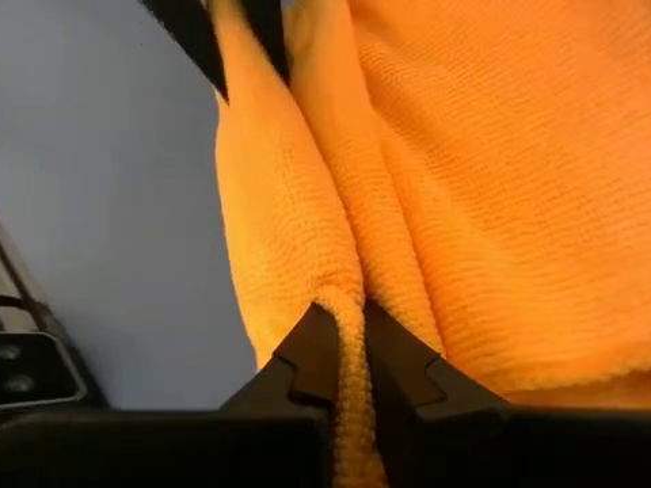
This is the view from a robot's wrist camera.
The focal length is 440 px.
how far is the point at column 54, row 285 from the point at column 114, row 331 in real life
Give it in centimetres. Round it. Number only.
5

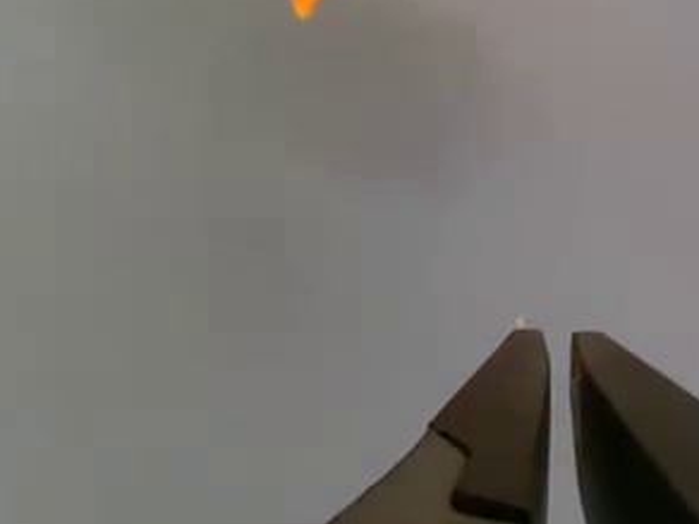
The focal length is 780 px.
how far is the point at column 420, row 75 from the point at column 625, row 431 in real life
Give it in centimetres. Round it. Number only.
20

